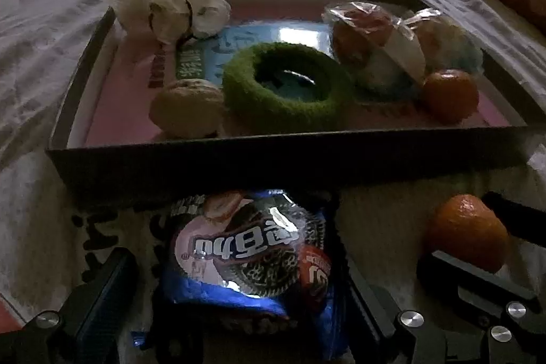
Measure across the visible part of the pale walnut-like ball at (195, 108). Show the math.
Actual size ≈ 3.5 cm
Edge pixels: (150, 108), (223, 108)
Size in pixels = 223 - 150 = 73 px
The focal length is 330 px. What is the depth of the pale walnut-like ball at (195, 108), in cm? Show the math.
Distance = focal length × actual size / size in pixels = 330 × 3.5 / 73 = 15.8 cm
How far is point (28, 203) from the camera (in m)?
0.138
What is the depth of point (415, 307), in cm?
10.9
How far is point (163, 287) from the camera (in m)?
0.098
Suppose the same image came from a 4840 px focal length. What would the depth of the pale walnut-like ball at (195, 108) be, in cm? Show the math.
Distance = focal length × actual size / size in pixels = 4840 × 3.5 / 73 = 232.1 cm
